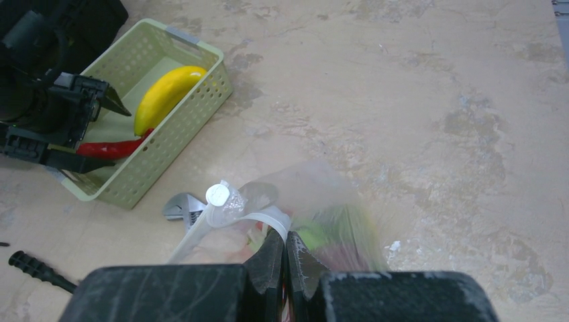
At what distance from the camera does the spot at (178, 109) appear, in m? About 0.428 metres.
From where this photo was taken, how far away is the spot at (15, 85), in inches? Maybe 11.6 inches.
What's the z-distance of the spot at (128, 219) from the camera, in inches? 17.9 inches from the camera.
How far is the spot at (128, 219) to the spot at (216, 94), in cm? My estimate is 24.3 centimetres.
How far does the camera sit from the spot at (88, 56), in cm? The spot at (88, 56) sits about 57.9 centimetres away.
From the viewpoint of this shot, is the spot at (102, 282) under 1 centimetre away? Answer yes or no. no
